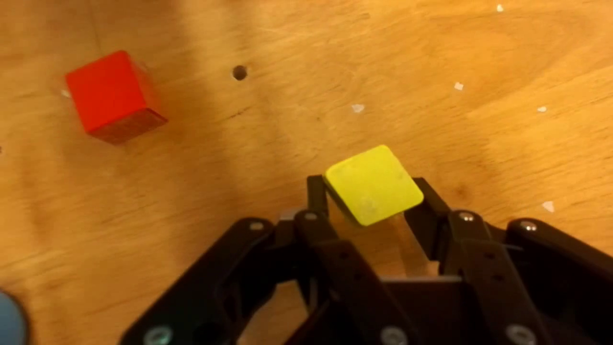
the yellow cube broader than 1.4 centimeters Yes
For this image, determine the depth of the yellow cube. In cm, please. Leave out the unit. 15.5
